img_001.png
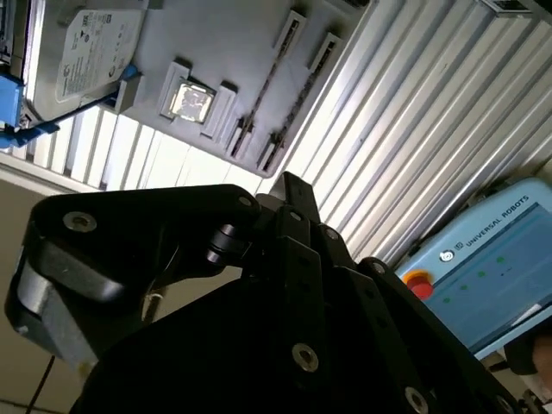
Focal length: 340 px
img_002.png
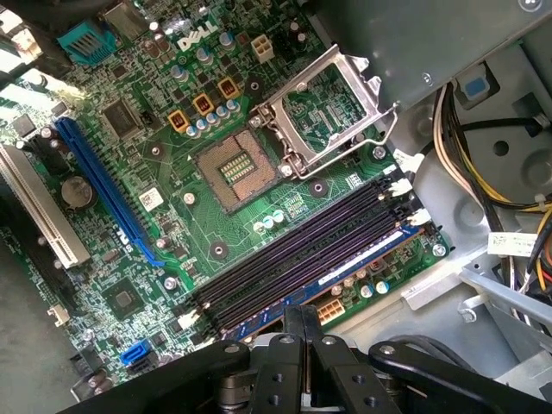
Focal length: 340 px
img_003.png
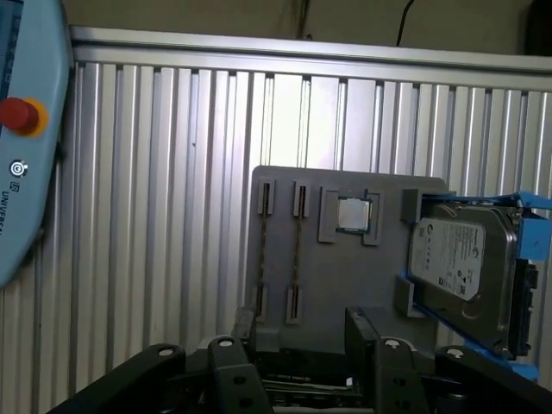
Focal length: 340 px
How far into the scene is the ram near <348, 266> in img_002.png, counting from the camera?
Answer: Close to 7.5 inches.
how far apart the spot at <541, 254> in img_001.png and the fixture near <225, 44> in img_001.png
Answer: It comes to 16.9 inches.
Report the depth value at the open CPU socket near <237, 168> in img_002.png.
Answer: I'd say 8.5 inches.
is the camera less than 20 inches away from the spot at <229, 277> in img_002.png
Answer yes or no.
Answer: yes
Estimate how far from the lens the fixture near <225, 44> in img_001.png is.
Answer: It's about 12.2 inches away.
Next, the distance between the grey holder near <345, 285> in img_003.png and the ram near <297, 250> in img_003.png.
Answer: It's about 2.5 inches.
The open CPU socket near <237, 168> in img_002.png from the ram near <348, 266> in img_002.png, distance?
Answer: It's about 3.6 inches.
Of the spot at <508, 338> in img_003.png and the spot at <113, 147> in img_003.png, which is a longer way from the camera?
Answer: I think the spot at <113, 147> in img_003.png.
